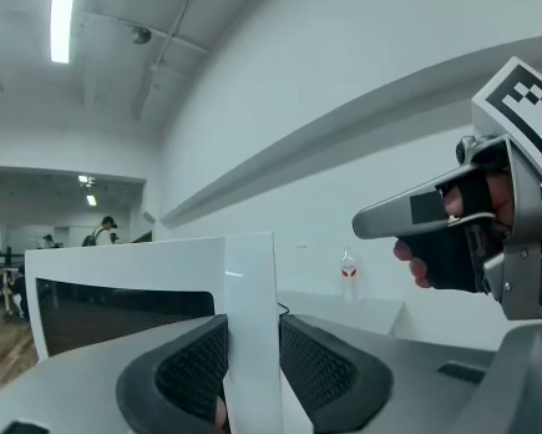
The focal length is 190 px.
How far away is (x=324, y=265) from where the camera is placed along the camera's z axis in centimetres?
82.8

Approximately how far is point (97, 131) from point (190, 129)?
169.8cm

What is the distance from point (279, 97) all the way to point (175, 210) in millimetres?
1615

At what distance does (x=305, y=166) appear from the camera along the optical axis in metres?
0.93

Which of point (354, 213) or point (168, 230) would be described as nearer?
point (354, 213)

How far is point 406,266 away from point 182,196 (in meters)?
1.76

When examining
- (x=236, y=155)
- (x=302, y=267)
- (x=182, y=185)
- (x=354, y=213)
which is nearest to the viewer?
(x=354, y=213)

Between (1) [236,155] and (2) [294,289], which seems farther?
(1) [236,155]

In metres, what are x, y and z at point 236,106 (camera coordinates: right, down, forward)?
(-0.217, -0.723, 1.121)

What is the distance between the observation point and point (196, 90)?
66.45 inches

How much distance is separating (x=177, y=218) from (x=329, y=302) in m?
2.11

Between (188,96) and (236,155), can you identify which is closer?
(236,155)

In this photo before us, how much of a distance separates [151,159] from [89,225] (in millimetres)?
3886

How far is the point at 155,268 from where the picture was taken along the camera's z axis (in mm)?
105

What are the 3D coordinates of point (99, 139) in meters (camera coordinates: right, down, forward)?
(-2.392, -1.137, 1.942)

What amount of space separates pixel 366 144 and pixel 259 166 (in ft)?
1.99

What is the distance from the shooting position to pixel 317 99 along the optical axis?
0.70m

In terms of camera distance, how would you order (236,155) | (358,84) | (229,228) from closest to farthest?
(358,84), (236,155), (229,228)

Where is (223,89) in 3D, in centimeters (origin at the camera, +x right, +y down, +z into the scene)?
(-34.5, -98.5, 126.3)

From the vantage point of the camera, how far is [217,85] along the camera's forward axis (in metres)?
1.34

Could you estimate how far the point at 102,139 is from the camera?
1979 millimetres

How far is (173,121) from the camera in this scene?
214.9 centimetres

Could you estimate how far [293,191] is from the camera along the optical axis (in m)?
0.98
